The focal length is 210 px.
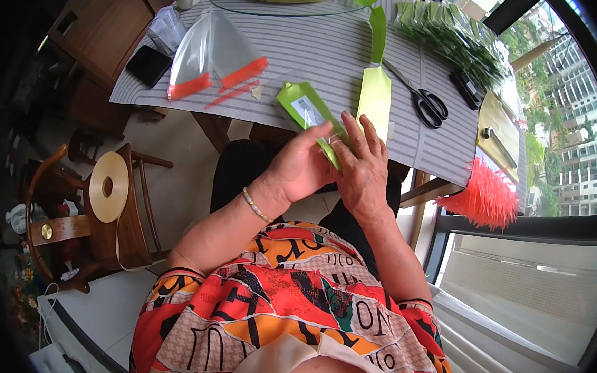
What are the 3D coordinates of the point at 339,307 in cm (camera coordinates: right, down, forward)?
(4.8, 14.7, 22.3)

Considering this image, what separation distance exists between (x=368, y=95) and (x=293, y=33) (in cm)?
22.0

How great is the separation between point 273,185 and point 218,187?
0.950ft

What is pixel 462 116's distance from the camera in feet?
1.198

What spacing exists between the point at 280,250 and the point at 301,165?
0.464 feet

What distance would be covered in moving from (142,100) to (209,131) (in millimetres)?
497

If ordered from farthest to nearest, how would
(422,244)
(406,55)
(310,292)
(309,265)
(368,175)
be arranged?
(422,244) > (406,55) > (309,265) > (368,175) > (310,292)

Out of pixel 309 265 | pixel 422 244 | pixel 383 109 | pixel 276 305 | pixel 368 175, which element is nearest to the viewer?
pixel 276 305

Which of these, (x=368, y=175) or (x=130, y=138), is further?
(x=130, y=138)

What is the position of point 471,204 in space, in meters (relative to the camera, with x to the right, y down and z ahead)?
(0.380, 0.038, 0.351)

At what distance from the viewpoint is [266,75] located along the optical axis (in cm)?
35.4

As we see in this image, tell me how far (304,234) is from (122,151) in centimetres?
82.9

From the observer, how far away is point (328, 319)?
0.209 meters

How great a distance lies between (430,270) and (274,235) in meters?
1.103

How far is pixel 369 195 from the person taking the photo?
0.279m

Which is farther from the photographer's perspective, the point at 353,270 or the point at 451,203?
the point at 451,203

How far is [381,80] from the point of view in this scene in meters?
0.341

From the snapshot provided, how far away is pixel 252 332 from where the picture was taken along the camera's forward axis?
0.166 m

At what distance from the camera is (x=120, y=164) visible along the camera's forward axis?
24.53 inches

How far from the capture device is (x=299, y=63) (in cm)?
36.0

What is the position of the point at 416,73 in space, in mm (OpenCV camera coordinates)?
(261, -257, 371)

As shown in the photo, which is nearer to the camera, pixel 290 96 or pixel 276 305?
pixel 276 305

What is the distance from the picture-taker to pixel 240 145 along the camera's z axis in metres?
0.554
